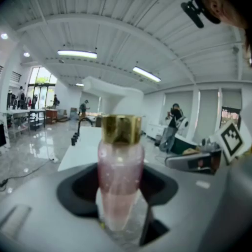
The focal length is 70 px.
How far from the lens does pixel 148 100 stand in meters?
4.695

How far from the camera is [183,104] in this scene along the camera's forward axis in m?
2.897

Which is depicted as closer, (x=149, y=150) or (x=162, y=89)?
(x=149, y=150)

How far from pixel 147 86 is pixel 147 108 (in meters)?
1.376

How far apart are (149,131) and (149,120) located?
37.19 inches

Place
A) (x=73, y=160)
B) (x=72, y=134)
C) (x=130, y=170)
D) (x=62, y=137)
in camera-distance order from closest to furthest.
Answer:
1. (x=130, y=170)
2. (x=73, y=160)
3. (x=62, y=137)
4. (x=72, y=134)

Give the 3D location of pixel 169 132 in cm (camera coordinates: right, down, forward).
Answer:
(137.7, 20.9, 223.1)

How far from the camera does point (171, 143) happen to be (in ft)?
7.411

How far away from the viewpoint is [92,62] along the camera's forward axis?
2.156 metres

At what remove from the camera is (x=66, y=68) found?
7.676 feet

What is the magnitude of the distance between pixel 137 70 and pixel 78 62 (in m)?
2.231

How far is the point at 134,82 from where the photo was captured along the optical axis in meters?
3.905

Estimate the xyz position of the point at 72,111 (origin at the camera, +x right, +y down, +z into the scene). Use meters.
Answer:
(-4.028, -1.127, 4.730)

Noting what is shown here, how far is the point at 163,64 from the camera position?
6.407ft

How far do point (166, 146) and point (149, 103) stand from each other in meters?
3.110

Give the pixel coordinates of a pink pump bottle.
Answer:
[120, 182]

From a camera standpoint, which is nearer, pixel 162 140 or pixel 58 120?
pixel 162 140

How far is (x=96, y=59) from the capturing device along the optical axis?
199.0cm
